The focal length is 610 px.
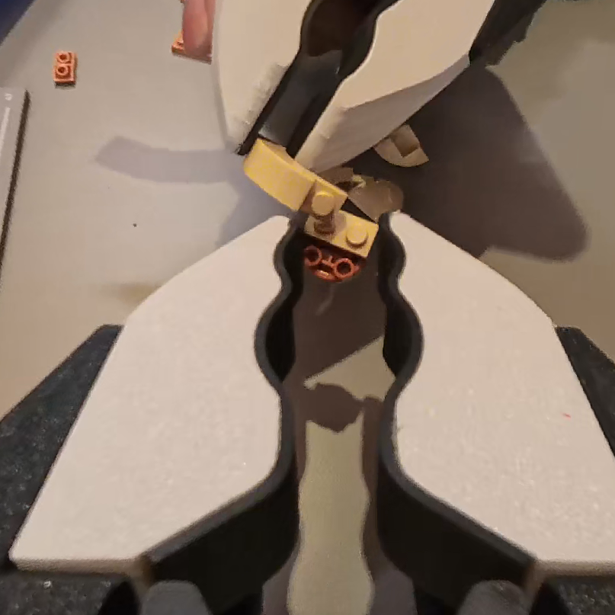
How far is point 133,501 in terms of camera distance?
70mm

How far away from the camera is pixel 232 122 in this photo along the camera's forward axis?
0.133 meters

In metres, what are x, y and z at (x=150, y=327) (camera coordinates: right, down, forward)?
(-0.023, 0.003, 0.095)

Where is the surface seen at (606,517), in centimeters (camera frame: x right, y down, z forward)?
(3.3, 2.3, 6.6)

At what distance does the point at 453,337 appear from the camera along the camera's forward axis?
0.298ft

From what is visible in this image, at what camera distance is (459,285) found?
0.102 meters

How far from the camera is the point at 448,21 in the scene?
0.144 metres

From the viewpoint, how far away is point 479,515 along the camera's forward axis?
67 mm

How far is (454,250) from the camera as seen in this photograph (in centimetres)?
11.0

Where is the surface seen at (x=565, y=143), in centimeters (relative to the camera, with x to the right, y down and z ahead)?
(11.5, -7.3, 26.0)

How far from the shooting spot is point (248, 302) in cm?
10.0

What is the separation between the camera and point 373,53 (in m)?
0.136
